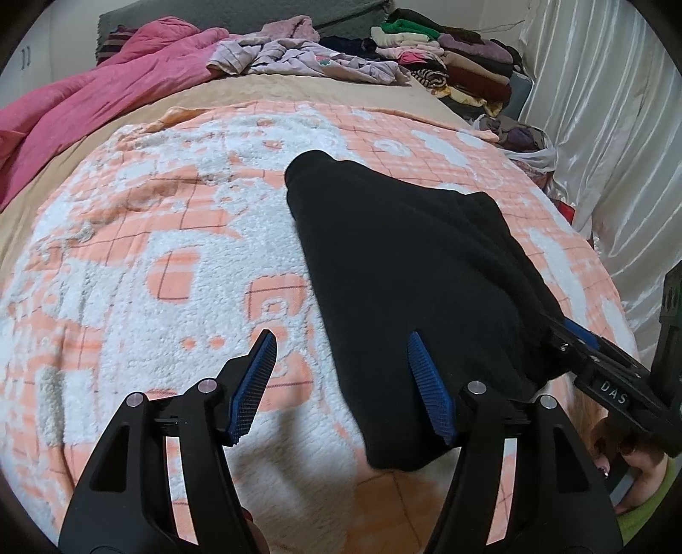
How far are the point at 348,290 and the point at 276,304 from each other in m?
0.060

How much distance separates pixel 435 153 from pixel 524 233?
0.210m

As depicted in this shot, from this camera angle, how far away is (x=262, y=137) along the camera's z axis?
33.5 cm

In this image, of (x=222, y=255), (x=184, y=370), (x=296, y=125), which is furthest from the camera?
(x=296, y=125)

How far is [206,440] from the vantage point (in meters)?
0.052

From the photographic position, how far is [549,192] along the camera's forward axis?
44.93 inches

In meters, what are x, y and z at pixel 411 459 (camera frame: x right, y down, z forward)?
(0.036, 0.096, 0.105)

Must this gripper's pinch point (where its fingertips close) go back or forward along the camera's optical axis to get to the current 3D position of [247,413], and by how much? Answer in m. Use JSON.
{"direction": "back", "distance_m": 0.055}

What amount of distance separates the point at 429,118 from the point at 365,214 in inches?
21.91

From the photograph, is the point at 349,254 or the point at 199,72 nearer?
the point at 349,254

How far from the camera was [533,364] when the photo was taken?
14.2 centimetres

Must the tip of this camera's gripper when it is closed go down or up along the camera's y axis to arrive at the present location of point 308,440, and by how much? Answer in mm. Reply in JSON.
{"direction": "down", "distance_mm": 68}

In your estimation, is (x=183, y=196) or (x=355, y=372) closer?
(x=355, y=372)

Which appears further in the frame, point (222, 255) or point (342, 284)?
point (222, 255)

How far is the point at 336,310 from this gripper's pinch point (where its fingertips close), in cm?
3.4

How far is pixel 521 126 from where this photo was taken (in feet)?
3.573

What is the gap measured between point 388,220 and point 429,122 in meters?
0.507

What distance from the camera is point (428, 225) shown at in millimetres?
190

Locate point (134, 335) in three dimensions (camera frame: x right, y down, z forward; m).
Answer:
(-0.156, 0.048, 0.149)

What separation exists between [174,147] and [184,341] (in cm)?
30.3

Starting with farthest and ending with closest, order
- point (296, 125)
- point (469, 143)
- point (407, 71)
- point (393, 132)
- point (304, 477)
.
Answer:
point (407, 71)
point (469, 143)
point (393, 132)
point (296, 125)
point (304, 477)

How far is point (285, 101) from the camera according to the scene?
47.5cm

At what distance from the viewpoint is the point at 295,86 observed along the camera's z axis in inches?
22.26

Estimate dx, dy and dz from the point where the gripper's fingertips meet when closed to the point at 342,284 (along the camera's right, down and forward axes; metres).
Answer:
(0.001, -0.027, 0.039)

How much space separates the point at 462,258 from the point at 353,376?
0.370 ft

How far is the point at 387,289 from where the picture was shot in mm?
162

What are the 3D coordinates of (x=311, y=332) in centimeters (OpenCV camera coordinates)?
(-2.1, 4.3, 18.3)
